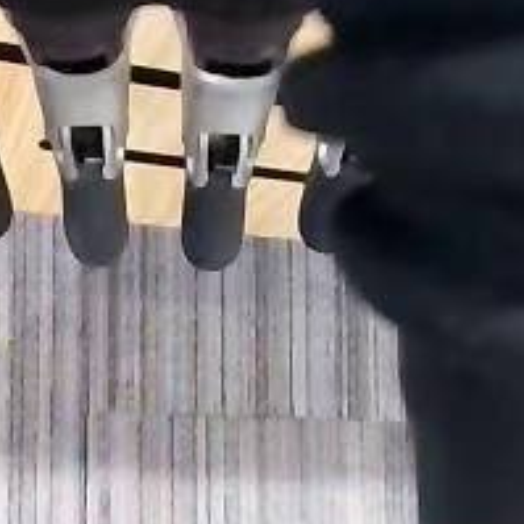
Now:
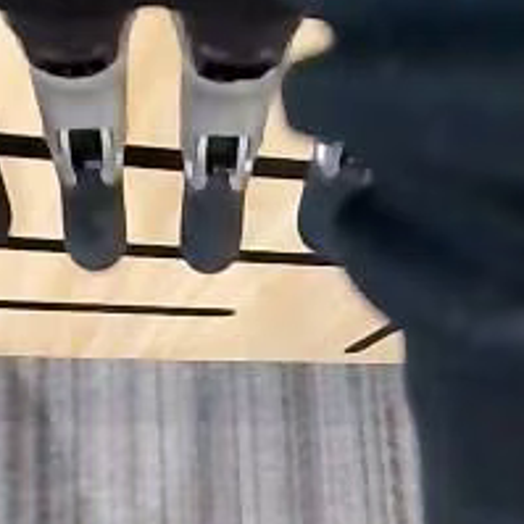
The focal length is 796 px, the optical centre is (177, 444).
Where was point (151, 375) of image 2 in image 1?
hidden
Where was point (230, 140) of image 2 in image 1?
on the gripper
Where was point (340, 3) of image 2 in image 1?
on the gripper
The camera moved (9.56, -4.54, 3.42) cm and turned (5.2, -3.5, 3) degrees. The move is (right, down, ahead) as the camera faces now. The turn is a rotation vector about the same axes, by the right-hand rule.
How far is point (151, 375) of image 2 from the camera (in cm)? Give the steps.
Same point in image 1: hidden, so can't triangulate
Estimated depth ~ 69.4 cm
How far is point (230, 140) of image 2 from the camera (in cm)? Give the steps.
Same point in image 1: it moves with the camera, so can't triangulate
Estimated depth ~ 15.7 cm
